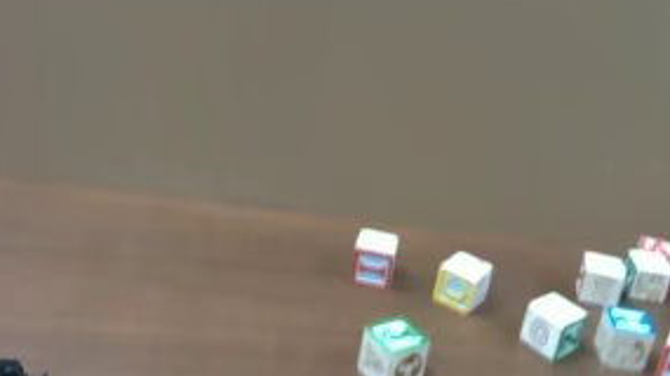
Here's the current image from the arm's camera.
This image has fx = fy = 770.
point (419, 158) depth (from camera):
64.9 centimetres
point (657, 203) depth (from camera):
66.8 centimetres
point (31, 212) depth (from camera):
59.8 centimetres
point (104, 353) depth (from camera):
46.2 centimetres
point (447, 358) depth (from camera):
49.9 centimetres
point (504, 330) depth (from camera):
53.6 centimetres
